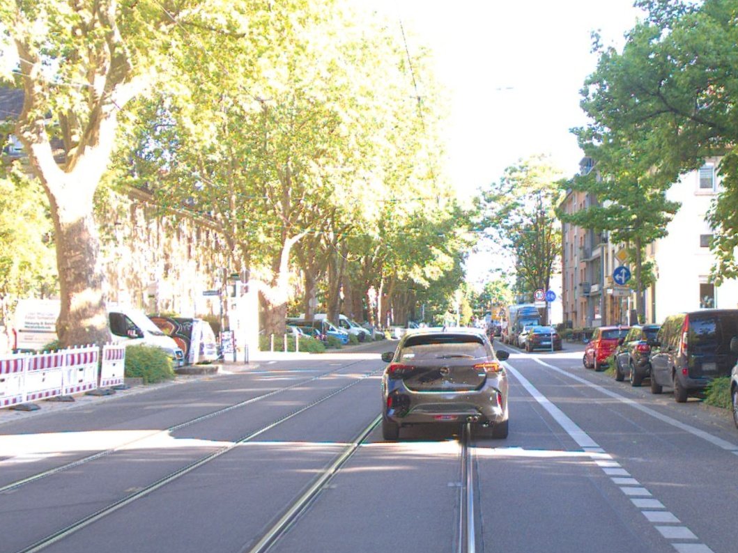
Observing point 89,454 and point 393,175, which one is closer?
point 89,454

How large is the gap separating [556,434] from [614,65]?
5.91 m

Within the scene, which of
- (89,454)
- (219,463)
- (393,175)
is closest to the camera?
(219,463)

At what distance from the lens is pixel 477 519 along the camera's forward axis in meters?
8.75

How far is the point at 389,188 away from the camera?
64.0 metres

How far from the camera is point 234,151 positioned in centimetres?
6653

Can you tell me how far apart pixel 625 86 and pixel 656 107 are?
2470 mm

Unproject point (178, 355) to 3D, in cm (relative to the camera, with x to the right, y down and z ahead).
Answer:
(-599, 240, 3651)

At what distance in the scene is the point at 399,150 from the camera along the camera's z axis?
6499 cm

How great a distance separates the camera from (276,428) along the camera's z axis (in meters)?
17.1

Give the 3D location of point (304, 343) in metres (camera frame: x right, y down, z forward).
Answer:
(-3.58, 3.61, 63.61)

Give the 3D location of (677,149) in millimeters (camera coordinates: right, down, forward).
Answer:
(5365, -2124, 19224)

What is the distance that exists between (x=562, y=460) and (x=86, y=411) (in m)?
13.0

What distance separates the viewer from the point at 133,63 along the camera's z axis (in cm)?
3285

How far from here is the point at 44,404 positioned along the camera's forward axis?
24723mm

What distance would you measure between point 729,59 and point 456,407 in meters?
7.06

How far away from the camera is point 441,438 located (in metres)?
14.9

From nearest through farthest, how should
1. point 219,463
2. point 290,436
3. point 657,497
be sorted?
point 657,497
point 219,463
point 290,436

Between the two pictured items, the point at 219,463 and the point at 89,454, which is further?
the point at 89,454

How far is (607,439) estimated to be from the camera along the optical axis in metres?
14.8

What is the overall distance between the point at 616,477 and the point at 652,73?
27.8ft

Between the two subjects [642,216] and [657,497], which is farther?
[642,216]

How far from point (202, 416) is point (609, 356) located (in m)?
18.3
